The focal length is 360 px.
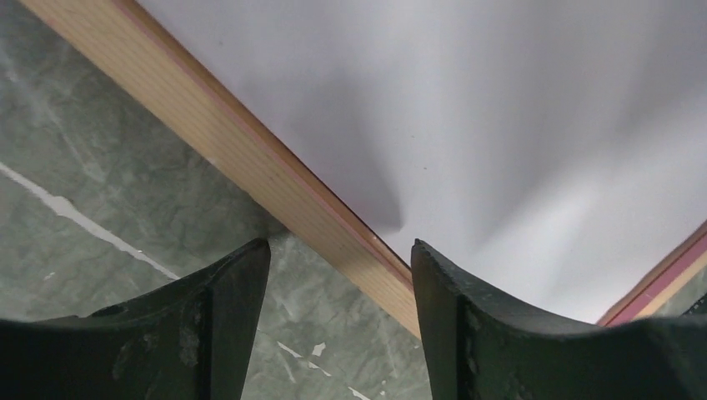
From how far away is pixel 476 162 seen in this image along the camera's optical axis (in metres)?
0.17

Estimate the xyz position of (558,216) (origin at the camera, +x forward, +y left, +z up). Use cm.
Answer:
(20.6, -11.9, -0.8)

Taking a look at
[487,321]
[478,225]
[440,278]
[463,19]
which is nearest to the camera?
[487,321]

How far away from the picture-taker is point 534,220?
0.660 ft

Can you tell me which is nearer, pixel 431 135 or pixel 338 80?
pixel 338 80

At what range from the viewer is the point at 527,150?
0.591 ft

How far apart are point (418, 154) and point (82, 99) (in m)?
0.12

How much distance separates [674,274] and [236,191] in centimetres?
29.2

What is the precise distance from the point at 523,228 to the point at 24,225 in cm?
22.1

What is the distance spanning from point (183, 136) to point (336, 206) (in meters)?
0.06

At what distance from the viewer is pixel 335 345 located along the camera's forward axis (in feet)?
0.61

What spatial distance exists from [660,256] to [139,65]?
33.4 cm

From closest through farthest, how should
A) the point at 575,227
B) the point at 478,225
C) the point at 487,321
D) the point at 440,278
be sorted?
the point at 487,321
the point at 440,278
the point at 478,225
the point at 575,227

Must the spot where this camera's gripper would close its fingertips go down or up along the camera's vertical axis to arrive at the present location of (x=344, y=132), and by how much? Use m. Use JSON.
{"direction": "up", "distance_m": 0.045}

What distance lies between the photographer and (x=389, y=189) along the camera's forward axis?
162 mm

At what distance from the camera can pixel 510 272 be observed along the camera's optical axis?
211mm

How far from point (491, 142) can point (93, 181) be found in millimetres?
163

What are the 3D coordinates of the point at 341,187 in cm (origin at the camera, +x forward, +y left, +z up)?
(15.3, 0.5, 0.6)

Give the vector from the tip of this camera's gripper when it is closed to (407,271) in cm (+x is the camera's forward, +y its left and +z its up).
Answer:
(2.1, -3.2, -1.5)

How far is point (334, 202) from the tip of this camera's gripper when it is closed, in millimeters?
18

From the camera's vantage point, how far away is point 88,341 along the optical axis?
0.157 ft

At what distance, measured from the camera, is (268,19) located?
12.0 centimetres

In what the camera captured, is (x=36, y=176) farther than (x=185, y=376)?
Yes

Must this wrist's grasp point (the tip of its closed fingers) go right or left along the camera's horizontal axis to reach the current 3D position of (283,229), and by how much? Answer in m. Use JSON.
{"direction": "left", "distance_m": 0.023}

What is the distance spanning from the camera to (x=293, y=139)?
0.14 m

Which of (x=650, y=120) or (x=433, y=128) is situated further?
(x=650, y=120)

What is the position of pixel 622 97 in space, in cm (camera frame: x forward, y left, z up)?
(18.8, -14.3, 5.5)
